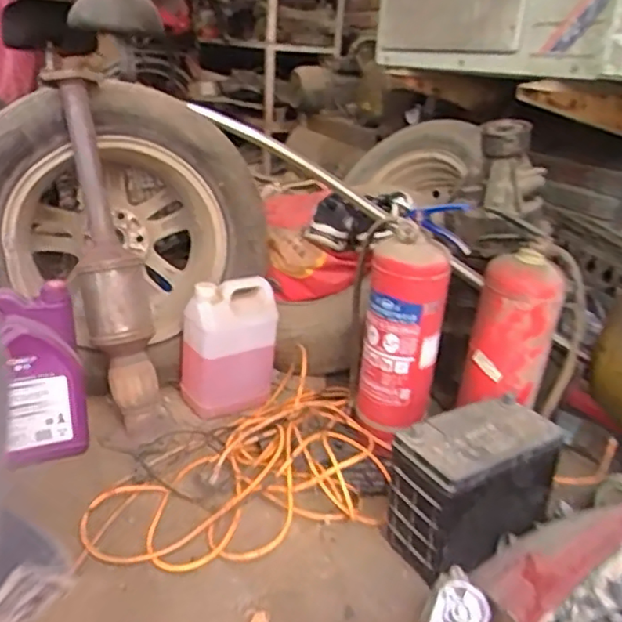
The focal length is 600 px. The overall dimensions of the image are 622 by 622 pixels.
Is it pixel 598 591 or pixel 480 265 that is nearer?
pixel 598 591

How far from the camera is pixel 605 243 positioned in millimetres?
1521

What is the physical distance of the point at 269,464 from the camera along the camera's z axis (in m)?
1.018

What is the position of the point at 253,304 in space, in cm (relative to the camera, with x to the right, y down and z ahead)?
(-11.3, -1.3, 118.2)

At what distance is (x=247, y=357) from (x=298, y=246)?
10.84 inches

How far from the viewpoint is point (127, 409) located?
1074 mm

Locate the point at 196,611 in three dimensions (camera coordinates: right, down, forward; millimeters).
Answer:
(-150, 393, 791)

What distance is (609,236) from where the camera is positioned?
1.566 meters

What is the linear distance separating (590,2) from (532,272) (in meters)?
0.662

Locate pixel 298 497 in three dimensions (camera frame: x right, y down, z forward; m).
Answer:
(-0.021, 0.301, 0.976)

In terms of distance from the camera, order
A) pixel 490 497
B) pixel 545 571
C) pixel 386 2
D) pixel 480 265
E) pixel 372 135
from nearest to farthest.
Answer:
pixel 545 571 → pixel 490 497 → pixel 480 265 → pixel 386 2 → pixel 372 135

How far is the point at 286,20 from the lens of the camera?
7.644ft

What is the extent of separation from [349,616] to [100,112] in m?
0.936

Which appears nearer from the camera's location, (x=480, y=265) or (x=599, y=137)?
(x=480, y=265)

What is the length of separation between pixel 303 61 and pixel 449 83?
889 millimetres

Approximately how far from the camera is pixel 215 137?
1.186m

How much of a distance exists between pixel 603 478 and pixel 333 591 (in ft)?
1.528

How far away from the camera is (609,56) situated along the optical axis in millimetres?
1123

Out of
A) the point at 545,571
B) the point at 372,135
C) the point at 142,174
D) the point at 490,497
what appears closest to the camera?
the point at 545,571

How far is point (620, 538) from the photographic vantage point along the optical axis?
0.714m

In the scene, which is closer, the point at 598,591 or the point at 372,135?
the point at 598,591

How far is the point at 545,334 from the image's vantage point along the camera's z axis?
0.986 meters

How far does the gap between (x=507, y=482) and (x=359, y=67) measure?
1677 millimetres
